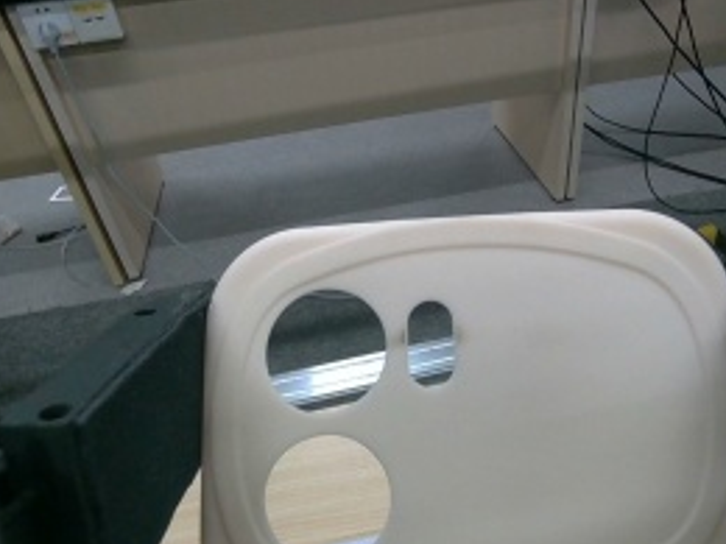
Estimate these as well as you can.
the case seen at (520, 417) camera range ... 3.6 inches
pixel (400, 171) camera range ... 75.7 inches
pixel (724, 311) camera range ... 3.5 inches
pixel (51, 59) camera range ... 50.2 inches
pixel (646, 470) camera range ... 3.5 inches
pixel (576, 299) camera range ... 3.6 inches
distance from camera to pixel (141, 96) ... 53.2 inches
